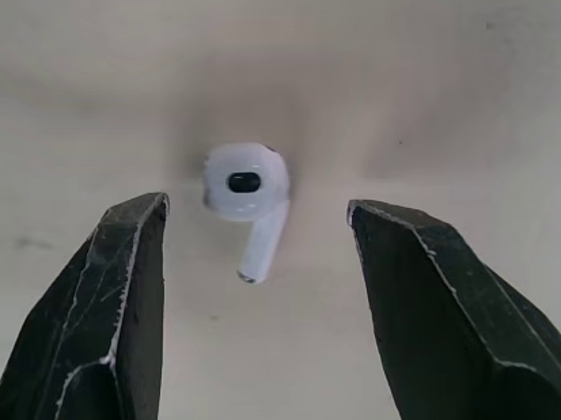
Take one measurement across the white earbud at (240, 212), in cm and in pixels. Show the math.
True size ~ 1.4 cm
Endpoints: (215, 212), (287, 212)
Size in the image = 287 - 215 = 72 px
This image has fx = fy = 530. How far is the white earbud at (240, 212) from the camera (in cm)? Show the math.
Distance = focal length * true size / size in the image = 530 * 1.4 / 72 = 10.3 cm
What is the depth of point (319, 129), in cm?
10.1
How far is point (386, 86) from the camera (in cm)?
9.8
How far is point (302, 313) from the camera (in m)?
0.111
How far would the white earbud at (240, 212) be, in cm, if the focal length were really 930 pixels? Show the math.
Distance = focal length * true size / size in the image = 930 * 1.4 / 72 = 18.1 cm
